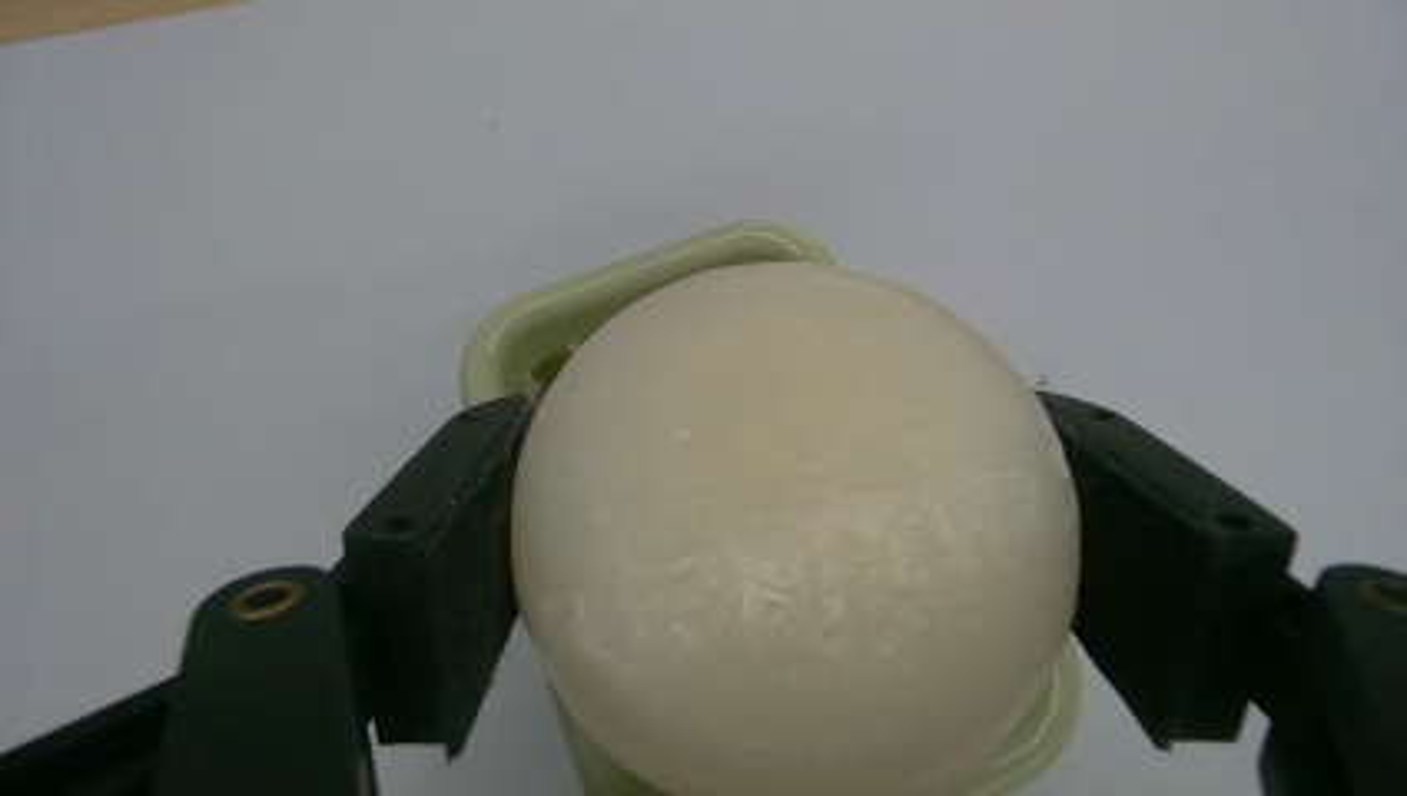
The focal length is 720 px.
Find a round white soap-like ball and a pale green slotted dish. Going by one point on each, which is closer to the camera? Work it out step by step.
Round white soap-like ball: at (798, 522), depth ≈ 7.0 cm
Pale green slotted dish: at (535, 330), depth ≈ 15.5 cm
Depths: 7.0 < 15.5
Closer: round white soap-like ball
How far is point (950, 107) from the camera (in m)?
0.224
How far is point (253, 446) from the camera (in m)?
0.176
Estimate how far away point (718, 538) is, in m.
0.070
